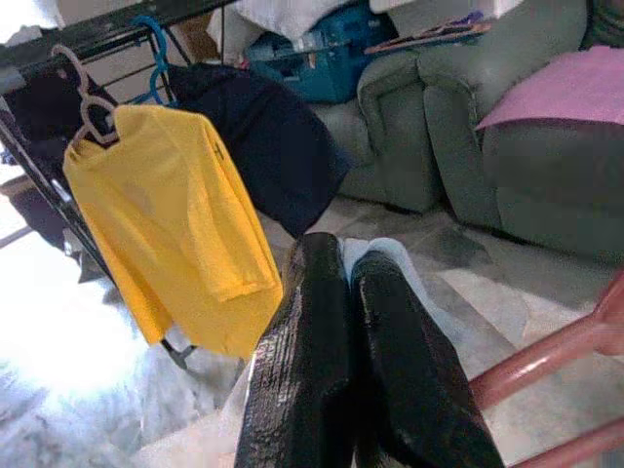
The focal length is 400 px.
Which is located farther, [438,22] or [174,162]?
[438,22]

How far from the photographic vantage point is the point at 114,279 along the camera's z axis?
78.2cm

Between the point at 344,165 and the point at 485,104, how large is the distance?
0.475 metres

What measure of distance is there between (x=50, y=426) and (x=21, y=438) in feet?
0.262

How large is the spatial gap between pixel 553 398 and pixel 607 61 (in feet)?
2.511

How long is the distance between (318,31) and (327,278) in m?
1.282

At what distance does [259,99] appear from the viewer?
62.7 cm

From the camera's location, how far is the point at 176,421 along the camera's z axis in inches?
38.64

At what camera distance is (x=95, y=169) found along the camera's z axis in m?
0.646

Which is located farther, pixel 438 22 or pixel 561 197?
pixel 438 22

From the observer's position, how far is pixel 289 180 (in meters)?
0.664

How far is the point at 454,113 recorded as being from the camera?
1.001 meters

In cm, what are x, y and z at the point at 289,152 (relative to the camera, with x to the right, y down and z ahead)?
(-4.2, -13.4, 64.8)

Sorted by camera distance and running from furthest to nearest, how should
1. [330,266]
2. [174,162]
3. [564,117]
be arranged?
[564,117] > [174,162] > [330,266]

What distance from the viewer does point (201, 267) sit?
24.78 inches

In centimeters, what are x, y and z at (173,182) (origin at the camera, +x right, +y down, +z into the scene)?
(-21.5, -7.7, 59.7)

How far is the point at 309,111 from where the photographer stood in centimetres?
62.7

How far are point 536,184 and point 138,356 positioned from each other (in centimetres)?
122.6

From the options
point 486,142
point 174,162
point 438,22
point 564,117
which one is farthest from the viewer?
point 438,22

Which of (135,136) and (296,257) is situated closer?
(296,257)

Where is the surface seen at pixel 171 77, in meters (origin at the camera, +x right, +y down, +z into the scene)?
(-0.232, -0.253, 0.631)

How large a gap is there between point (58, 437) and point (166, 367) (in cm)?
31.4

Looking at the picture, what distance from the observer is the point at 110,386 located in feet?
3.776
